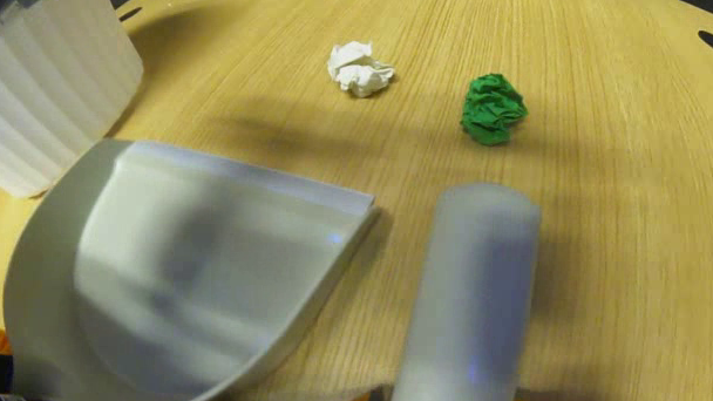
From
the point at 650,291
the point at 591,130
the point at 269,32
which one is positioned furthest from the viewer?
the point at 269,32

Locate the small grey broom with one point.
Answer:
(464,315)

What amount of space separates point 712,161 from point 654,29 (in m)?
0.185

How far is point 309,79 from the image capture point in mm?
245

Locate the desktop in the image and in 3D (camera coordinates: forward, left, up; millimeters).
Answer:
[699, 257], at (135, -169, -22)

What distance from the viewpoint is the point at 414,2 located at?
288 millimetres

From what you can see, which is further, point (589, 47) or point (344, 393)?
point (589, 47)

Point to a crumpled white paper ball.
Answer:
[359,69]

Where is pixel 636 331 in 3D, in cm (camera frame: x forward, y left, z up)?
(12.5, -12.0, -5.9)

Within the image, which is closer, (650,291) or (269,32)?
(650,291)

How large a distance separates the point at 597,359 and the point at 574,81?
189mm

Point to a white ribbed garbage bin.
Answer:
(36,87)

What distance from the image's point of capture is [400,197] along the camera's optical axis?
0.182 metres

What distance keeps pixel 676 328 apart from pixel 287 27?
1.138 ft

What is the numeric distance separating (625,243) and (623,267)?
1.4cm

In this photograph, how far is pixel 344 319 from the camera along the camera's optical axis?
0.510 feet

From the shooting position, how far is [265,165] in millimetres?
210

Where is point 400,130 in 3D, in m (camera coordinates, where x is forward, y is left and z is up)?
(0.205, -0.023, 0.043)

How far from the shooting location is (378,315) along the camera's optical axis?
0.153 metres

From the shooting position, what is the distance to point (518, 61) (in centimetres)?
22.6

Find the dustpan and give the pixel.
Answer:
(183, 280)

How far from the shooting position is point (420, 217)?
0.574 feet
